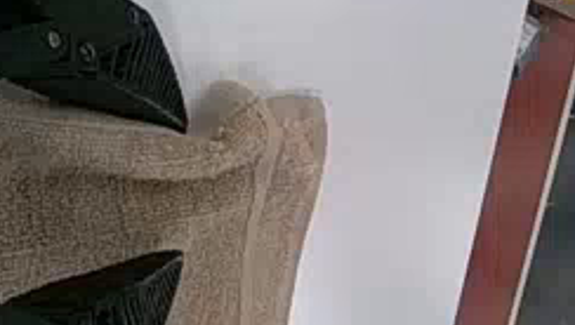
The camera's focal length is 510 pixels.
[request] Looking at this photo, what's the depth of the spot at <215, 74>?
[reply] About 0.215 m
[request] farther from camera: the spot at <166, 166> or the spot at <291, 175>?
[reply] The spot at <291, 175>
[request] What distance is there between the spot at <382, 255> and the spot at <291, 175>?
[reply] About 0.115 m
